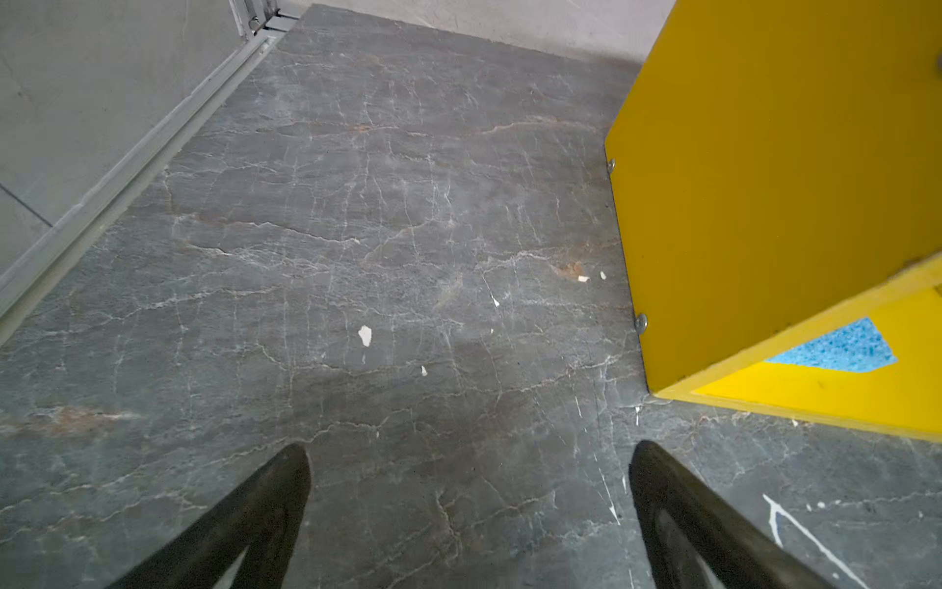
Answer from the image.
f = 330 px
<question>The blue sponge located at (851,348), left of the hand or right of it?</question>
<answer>right</answer>
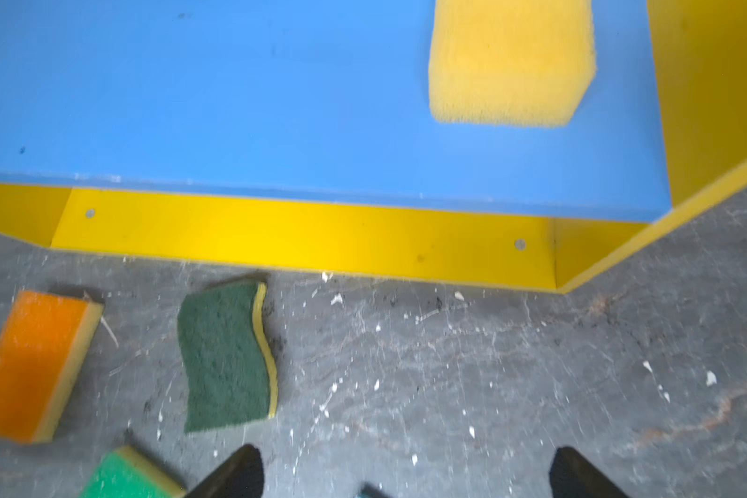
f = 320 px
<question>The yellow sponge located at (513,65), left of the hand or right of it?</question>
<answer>right</answer>
